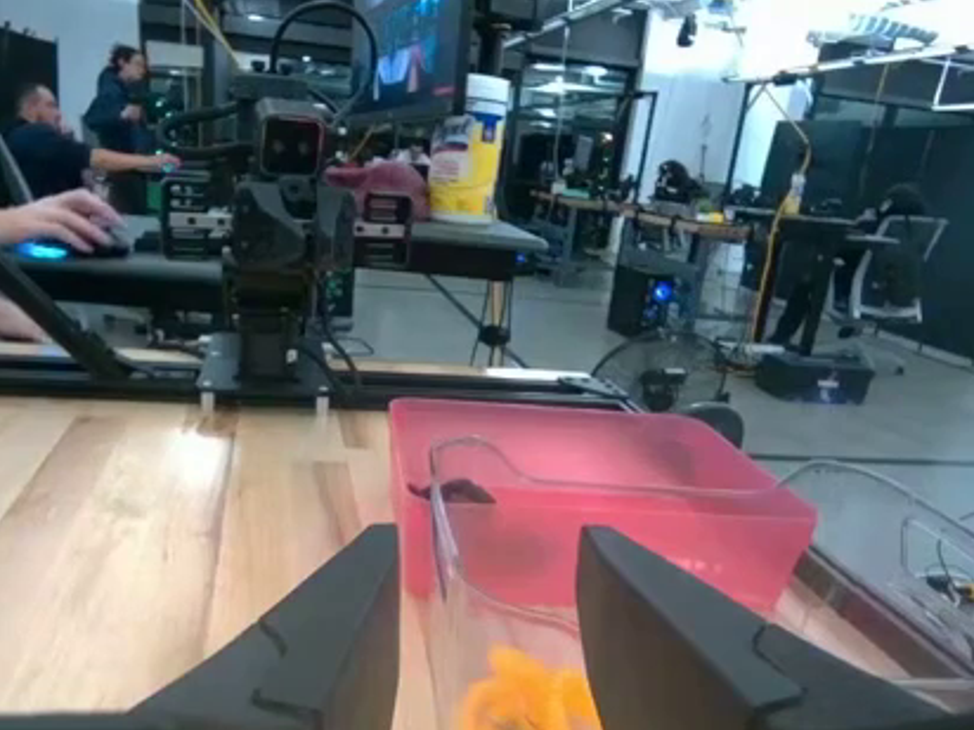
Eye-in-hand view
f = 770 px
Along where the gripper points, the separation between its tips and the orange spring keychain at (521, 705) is 7 in.
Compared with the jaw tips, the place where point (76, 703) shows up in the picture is lower.
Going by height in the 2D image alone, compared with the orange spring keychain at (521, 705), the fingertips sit higher.
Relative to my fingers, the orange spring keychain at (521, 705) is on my right.
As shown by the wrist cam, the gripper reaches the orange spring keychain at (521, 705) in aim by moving down.
